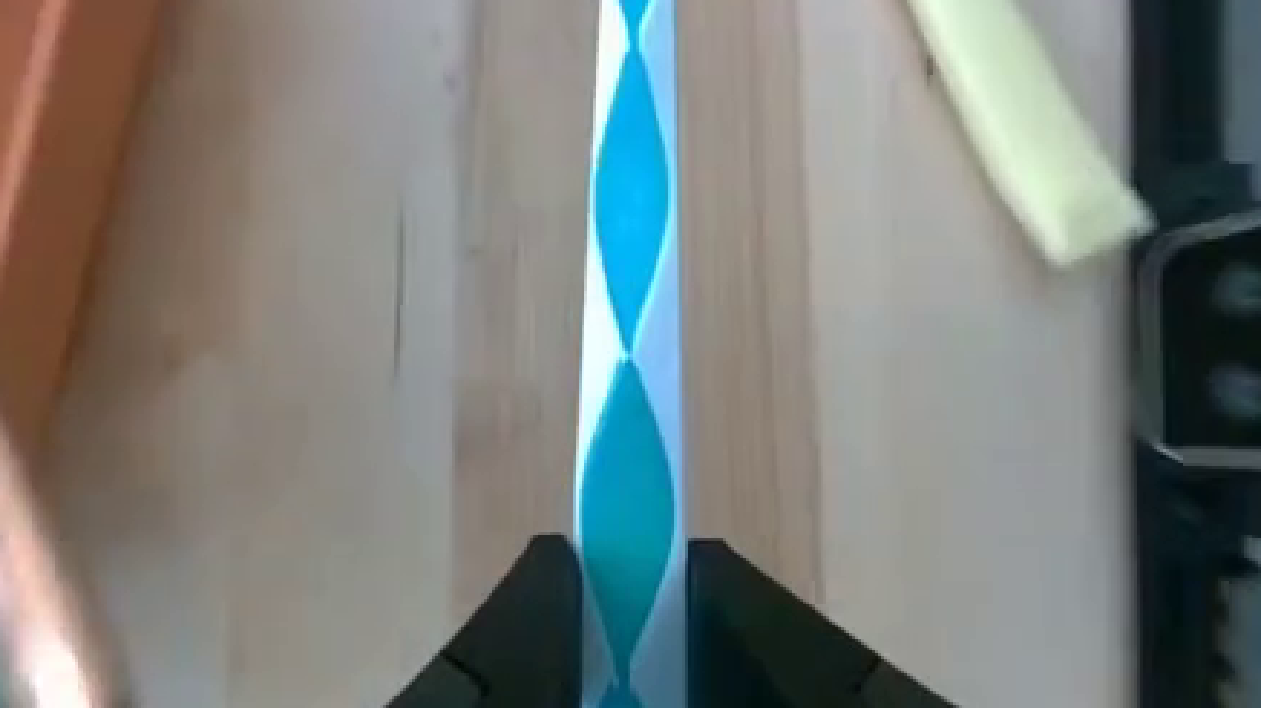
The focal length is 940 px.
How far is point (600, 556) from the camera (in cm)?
9.6
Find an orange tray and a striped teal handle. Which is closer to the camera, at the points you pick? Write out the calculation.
Orange tray: at (4, 162), depth ≈ 14.1 cm
Striped teal handle: at (631, 464), depth ≈ 9.9 cm
Depths: 9.9 < 14.1
Answer: striped teal handle
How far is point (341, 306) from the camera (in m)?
0.186
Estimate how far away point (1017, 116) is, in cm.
18.0
